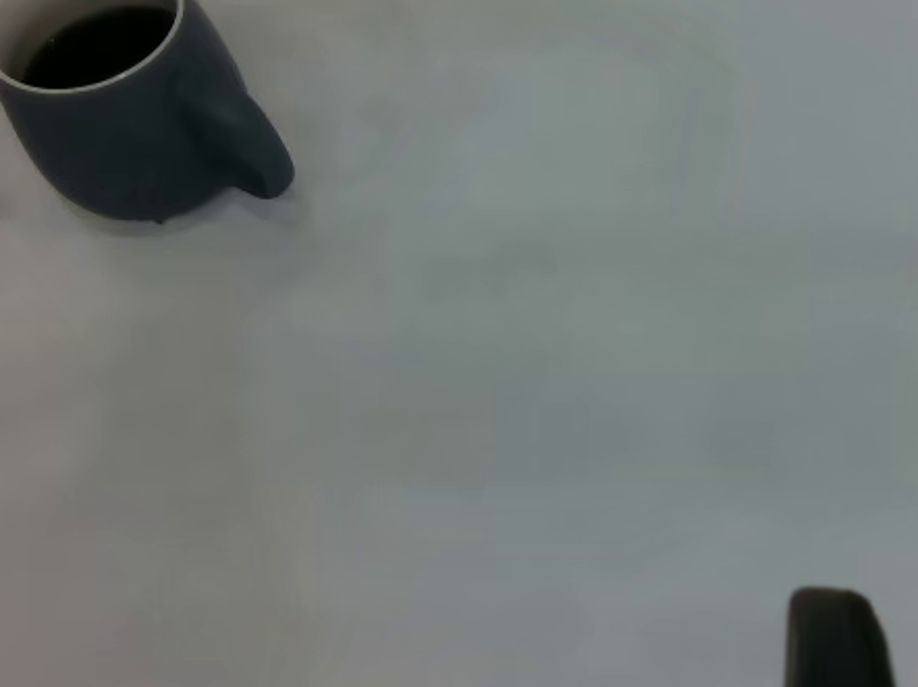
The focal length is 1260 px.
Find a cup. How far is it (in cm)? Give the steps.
Location: (119, 102)
Endpoints: (29, 157), (224, 41)
Apparent size = √((224 - 29)² + (157 - 41)²) = 227 px
Actual size ≈ 9.4 cm
Depth = focal length · actual size / apparent size = 1260 · 9.4 / 227 = 52.2 cm
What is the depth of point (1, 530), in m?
0.49
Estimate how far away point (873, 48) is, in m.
0.62
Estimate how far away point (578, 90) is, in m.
0.60
